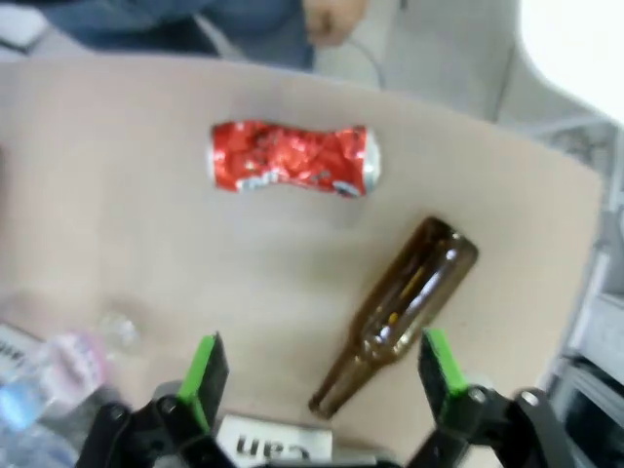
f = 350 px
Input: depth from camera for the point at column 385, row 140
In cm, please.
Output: Close to 28.7 cm.
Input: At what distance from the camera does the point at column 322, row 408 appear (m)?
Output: I'd say 0.288 m.
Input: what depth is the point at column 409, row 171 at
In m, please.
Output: Looks like 0.290 m.
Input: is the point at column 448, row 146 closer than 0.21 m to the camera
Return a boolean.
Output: false
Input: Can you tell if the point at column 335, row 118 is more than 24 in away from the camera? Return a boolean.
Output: false
